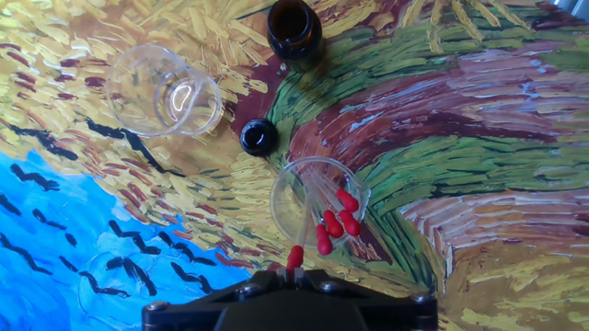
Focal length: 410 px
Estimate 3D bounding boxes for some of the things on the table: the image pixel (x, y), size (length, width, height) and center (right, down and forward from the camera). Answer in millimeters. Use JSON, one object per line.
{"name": "black bottle cap", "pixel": [259, 137], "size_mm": [40, 40, 20], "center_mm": [-40, -32, 477]}

